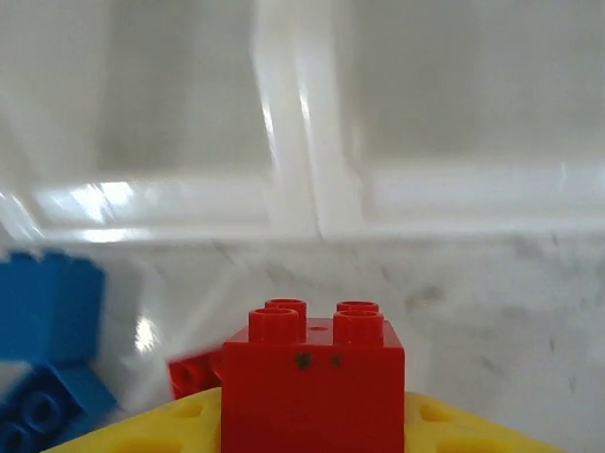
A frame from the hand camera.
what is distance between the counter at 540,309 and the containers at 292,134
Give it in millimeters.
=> That's roughly 111 millimeters.
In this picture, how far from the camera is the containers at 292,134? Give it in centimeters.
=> The depth is 13.7 centimeters.
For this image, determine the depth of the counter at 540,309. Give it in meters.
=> It's roughly 0.165 meters from the lens.
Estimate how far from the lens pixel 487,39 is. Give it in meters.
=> It's about 0.190 meters away.
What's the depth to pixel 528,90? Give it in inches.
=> Pixel 528,90 sits about 7.2 inches away.
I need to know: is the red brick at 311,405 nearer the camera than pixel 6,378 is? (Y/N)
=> Y
